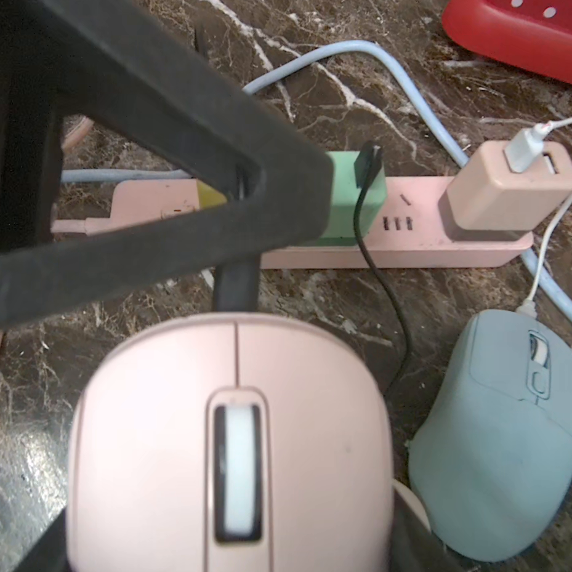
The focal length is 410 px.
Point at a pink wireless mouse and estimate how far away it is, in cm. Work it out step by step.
Pixel: (229, 495)
Edge pixels: (69, 474), (391, 474)
Size in pixels = 391 - 69 = 322 px
Actual size ≈ 5.6 cm
Distance = focal length · actual size / size in pixels = 410 · 5.6 / 322 = 7.1 cm
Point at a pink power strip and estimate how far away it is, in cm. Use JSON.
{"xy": [405, 239], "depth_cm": 22.2}
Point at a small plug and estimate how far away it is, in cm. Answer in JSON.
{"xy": [524, 149], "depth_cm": 17.3}
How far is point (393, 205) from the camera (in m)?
0.230
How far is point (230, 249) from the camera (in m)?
0.075
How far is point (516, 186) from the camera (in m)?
0.180
